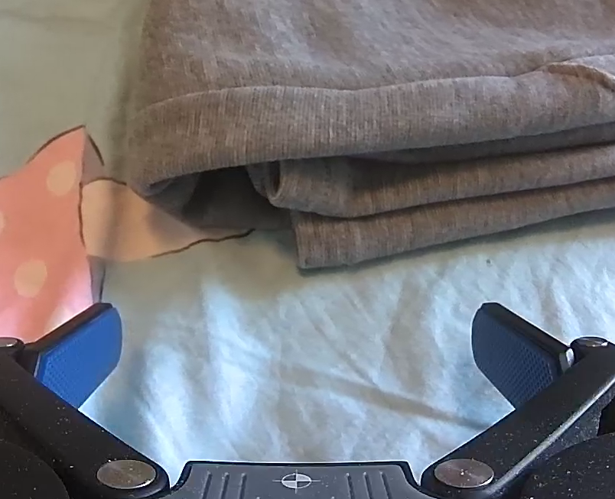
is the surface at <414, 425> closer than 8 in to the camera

yes

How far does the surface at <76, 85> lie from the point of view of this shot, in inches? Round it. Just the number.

9

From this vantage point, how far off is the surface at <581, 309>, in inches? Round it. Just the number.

7

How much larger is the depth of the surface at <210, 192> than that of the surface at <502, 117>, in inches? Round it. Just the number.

2

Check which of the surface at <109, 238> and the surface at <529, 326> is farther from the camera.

surface at <109, 238>

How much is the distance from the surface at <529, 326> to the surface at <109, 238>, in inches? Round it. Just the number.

5

